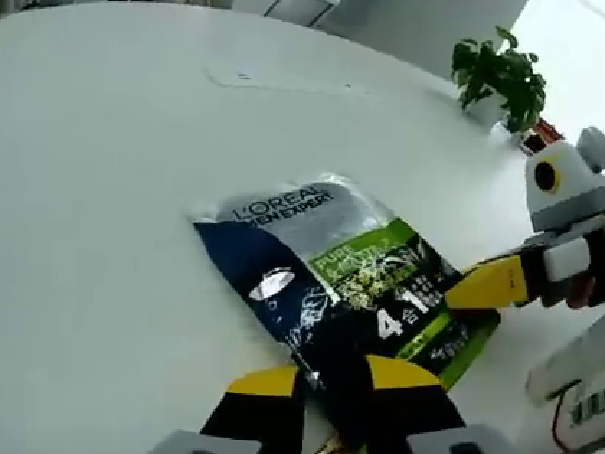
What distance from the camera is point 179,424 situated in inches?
3.61

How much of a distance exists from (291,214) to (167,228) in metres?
0.075

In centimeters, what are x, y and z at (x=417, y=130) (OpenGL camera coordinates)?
(17.7, 15.1, -43.6)

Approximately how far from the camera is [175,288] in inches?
5.22

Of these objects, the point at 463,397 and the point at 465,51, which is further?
the point at 465,51

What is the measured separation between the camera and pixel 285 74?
39.9cm

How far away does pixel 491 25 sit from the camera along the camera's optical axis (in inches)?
66.84

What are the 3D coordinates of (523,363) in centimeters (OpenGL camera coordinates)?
(16.3, -10.6, -16.8)

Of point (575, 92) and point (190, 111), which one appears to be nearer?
point (190, 111)

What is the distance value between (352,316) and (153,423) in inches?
4.09

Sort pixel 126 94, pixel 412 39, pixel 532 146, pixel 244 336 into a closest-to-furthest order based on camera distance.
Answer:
pixel 244 336 < pixel 126 94 < pixel 532 146 < pixel 412 39

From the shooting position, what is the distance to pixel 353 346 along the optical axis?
0.123 metres

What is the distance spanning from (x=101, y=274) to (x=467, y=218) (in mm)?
320

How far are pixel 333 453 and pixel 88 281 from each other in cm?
13.1

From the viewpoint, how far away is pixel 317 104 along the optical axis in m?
0.354

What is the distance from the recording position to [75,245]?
12.3cm

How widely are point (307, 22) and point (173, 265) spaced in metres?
1.334

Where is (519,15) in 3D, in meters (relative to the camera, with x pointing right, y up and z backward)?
(1.664, 1.687, -1.500)

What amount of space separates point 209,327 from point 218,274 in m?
0.030

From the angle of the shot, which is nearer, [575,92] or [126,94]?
[126,94]

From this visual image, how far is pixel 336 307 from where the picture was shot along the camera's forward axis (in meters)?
0.145

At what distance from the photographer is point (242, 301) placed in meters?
0.141

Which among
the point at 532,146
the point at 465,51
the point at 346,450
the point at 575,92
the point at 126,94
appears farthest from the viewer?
the point at 575,92
